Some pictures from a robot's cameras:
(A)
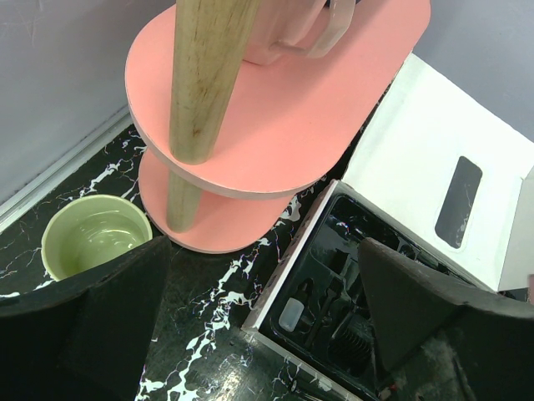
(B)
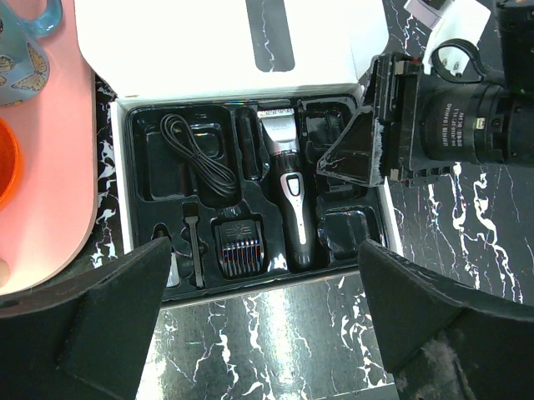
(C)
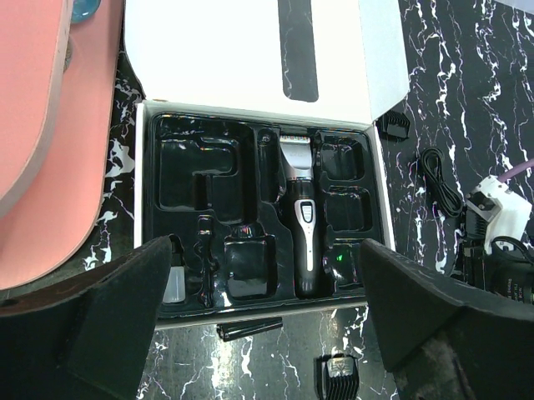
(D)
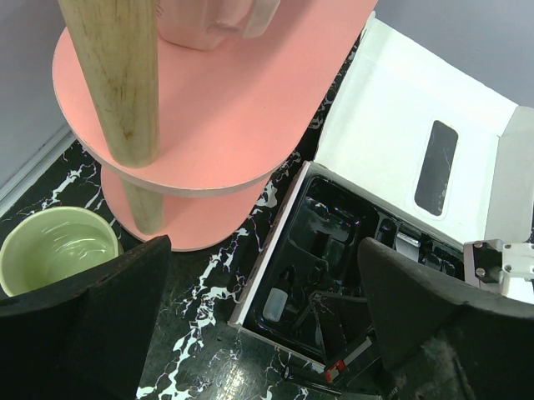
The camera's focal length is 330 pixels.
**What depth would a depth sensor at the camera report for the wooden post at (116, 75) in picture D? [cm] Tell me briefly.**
Around 12.7 centimeters.

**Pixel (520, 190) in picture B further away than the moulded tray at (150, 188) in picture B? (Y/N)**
Y

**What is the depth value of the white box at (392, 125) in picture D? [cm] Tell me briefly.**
About 45.2 centimeters from the camera.

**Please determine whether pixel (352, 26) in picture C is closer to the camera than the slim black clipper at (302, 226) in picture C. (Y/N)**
N

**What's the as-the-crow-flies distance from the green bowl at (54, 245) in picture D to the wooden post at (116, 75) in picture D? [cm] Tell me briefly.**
26.2 centimeters or so.

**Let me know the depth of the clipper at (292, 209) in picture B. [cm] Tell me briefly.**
Around 33.9 centimeters.

